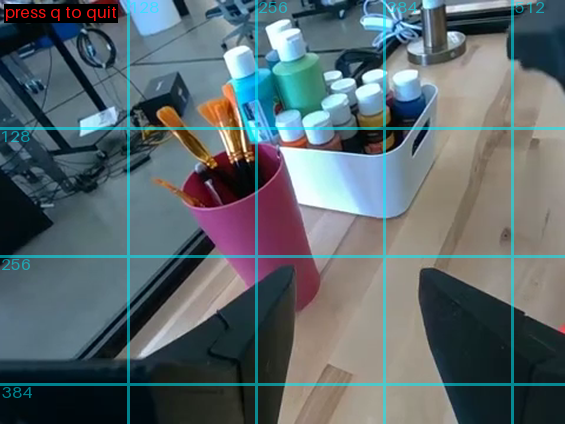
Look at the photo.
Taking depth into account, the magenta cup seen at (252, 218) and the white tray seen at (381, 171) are 4.5 inches apart.
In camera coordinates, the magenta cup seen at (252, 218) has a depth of 10.0 inches.
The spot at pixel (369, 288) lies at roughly 11.3 inches from the camera.
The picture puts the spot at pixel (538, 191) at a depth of 11.1 inches.
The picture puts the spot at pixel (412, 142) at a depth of 11.9 inches.
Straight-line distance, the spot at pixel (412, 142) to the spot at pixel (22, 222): 100.3 inches.
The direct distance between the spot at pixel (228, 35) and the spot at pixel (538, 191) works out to 145.6 inches.
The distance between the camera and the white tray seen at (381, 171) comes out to 11.8 inches.
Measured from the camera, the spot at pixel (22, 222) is 91.0 inches away.
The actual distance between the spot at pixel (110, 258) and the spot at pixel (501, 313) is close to 82.1 inches.
